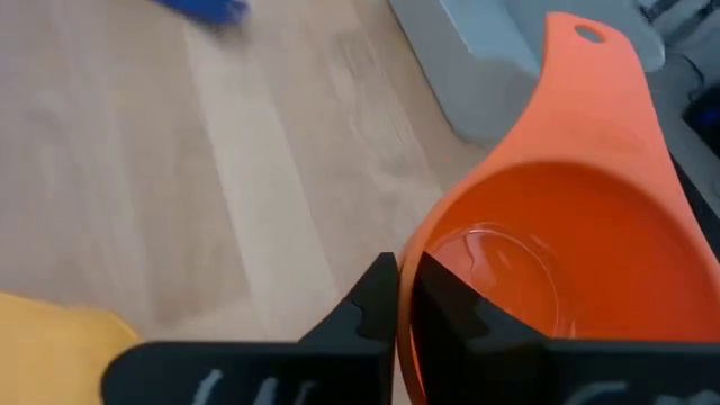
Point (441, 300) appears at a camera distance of 2.9 inches.
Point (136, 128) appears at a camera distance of 8.5 inches.
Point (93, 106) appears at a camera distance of 8.5 inches.
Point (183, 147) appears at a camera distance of 8.7 inches.
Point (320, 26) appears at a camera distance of 11.4 inches.
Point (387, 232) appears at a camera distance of 9.2 inches.
